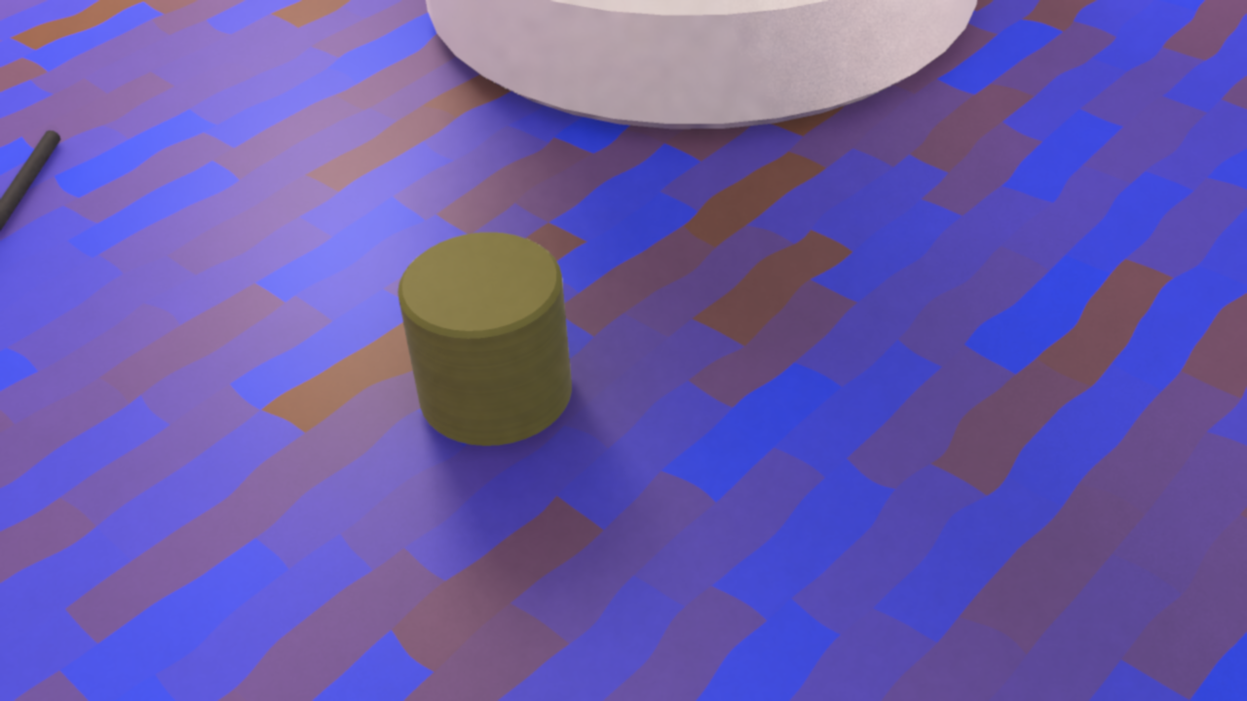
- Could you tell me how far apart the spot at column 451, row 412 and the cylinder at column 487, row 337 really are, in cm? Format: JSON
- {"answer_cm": 2.0}
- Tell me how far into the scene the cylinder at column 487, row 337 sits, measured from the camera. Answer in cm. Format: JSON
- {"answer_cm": 22.2}
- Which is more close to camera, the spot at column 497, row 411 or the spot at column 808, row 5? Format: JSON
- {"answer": "spot at column 497, row 411"}
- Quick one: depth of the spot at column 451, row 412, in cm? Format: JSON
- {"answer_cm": 23.5}
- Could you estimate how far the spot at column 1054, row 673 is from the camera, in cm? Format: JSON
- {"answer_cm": 20.2}
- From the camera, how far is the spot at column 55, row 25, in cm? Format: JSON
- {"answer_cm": 35.9}
